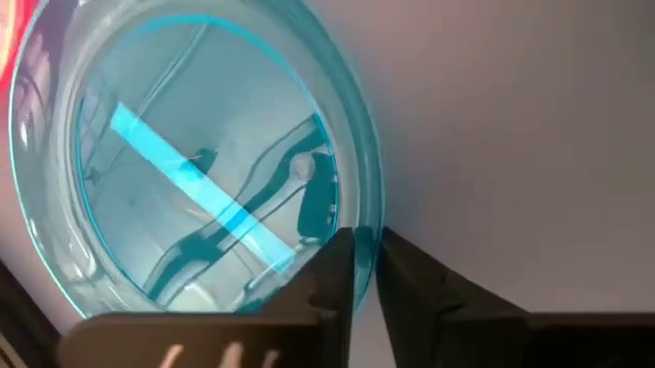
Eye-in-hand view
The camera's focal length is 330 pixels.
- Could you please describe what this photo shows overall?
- A dark gripper reaches in from the bottom of the view, with its fingers at the rim of a clear, blue-tinted round dish. The dish shows shiny reflections, and a plain, pale surface fills most of the right side. A bit of something bright red or pink shows in the top left corner.
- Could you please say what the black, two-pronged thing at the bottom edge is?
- The robot's gripper fingers
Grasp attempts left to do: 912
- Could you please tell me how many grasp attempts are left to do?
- There are 912 grasp attempts left to do.
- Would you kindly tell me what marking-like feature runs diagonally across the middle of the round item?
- A bright, light blue straight band runs diagonally across it.
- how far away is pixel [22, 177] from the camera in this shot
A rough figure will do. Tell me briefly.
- Roughly 15cm.
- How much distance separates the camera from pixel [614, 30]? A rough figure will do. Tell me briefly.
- About 8cm from the camera.
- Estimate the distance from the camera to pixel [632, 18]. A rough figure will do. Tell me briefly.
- 8cm.
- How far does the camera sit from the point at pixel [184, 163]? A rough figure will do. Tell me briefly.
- It's roughly 13cm from the lens.
